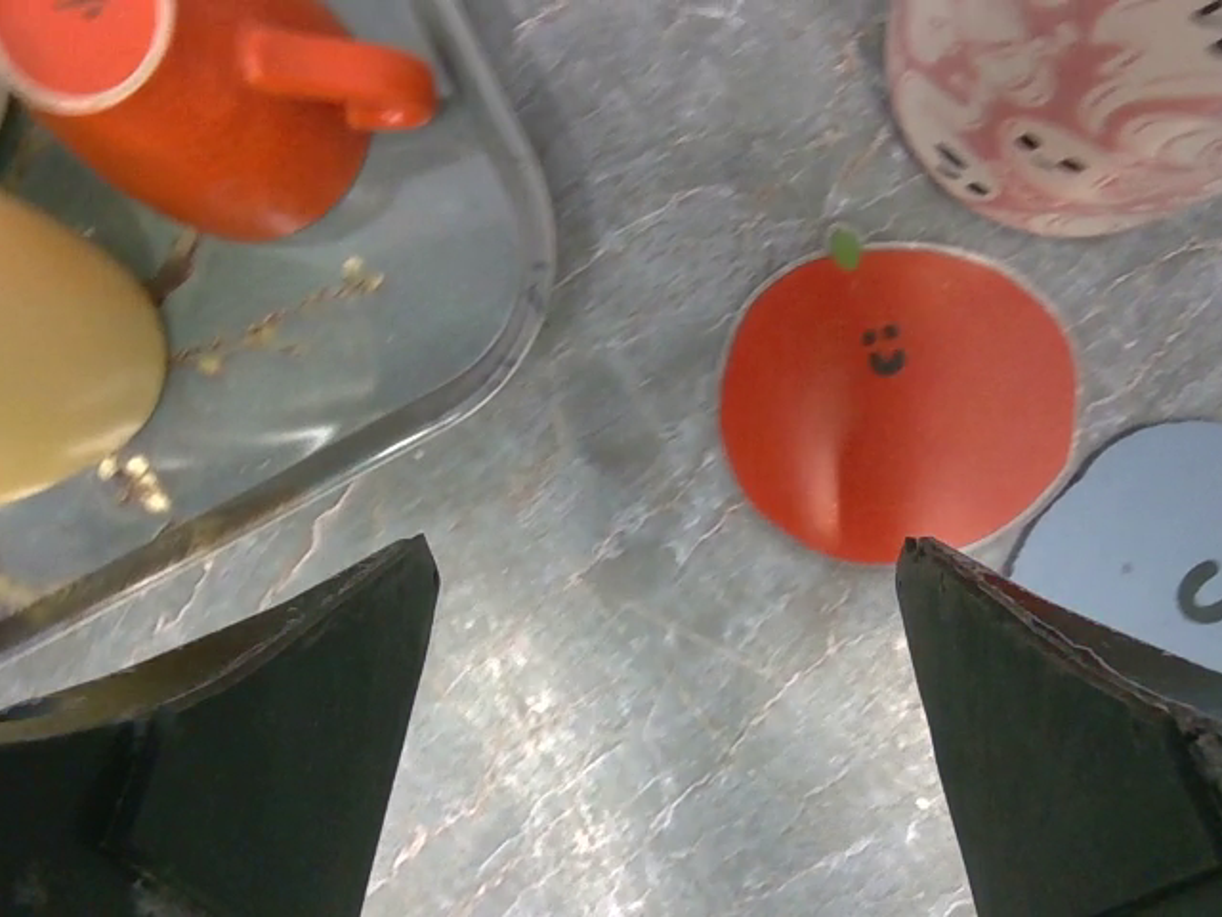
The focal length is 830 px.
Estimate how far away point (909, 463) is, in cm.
20.1
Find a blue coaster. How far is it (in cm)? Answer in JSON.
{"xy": [1184, 545], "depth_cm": 19.6}
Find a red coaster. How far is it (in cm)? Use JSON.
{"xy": [898, 381], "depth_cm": 20.0}
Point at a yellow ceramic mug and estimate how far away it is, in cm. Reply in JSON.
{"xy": [16, 335], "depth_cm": 15.8}
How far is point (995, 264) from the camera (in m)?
0.195
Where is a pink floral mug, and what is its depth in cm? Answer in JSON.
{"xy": [1095, 109], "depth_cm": 12.1}
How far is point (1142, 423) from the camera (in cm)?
19.6
